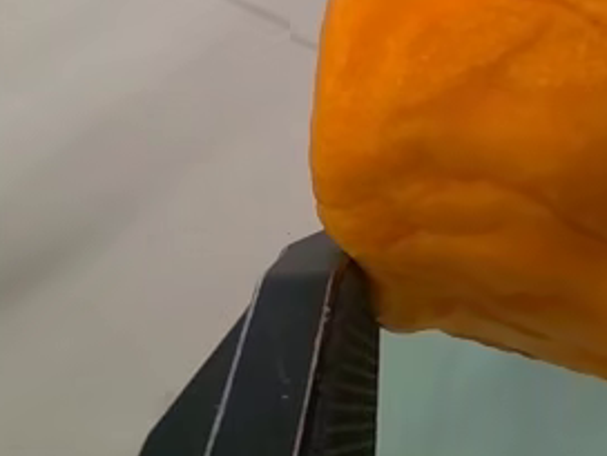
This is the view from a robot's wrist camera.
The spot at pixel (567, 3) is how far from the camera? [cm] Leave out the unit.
6.8

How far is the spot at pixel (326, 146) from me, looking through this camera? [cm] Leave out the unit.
7.7

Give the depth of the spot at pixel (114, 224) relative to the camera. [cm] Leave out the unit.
33.2

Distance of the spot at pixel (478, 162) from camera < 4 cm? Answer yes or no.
no

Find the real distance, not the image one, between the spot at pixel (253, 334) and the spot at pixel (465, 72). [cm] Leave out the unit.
2.7

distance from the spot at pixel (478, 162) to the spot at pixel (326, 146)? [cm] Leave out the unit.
1.4

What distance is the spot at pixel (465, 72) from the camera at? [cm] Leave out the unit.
7.0

